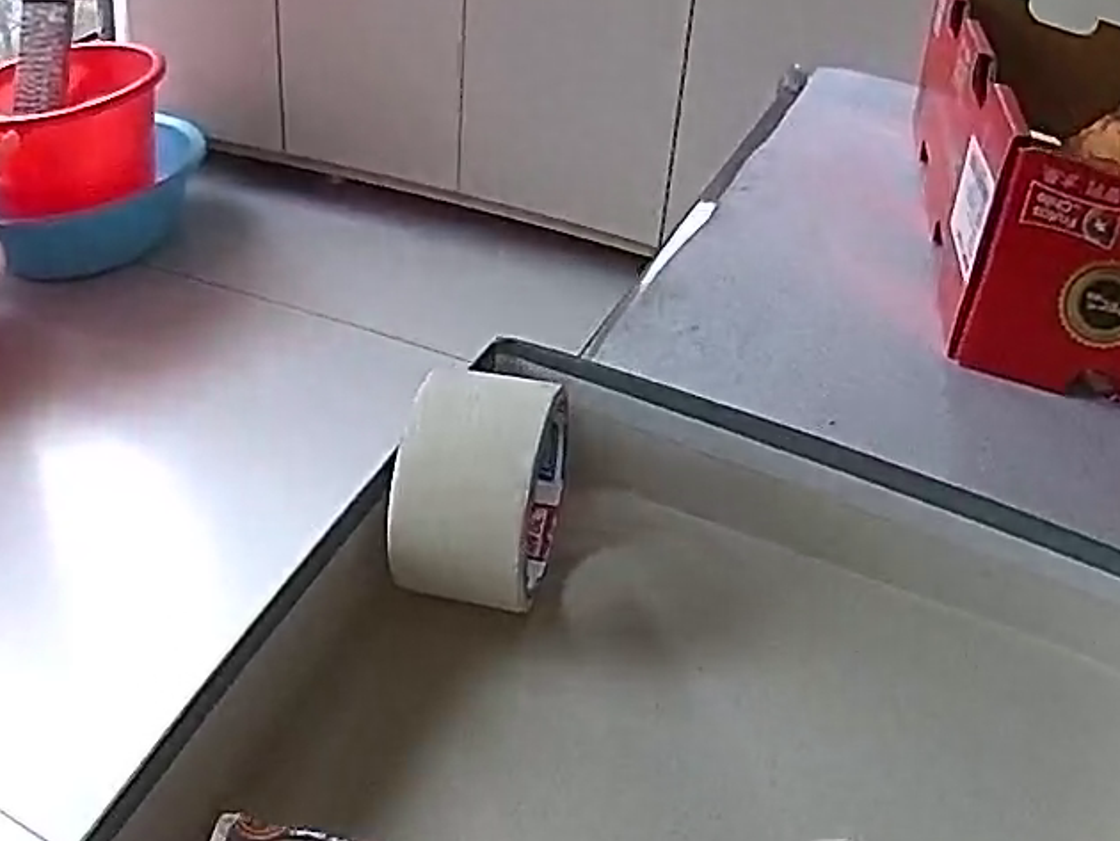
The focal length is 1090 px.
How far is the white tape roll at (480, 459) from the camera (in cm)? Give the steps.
True span ≈ 4.9 cm
Opposite edges: (455, 600), (498, 375)
Span in pixels = √((498 − 455)² + (600 − 375)²) = 229 px
Distance = focal length × true span ÷ span in pixels = 1090 × 4.9 ÷ 229 = 23.3 cm
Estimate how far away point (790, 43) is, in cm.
104.8
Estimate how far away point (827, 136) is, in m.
0.490
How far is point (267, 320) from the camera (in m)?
1.297
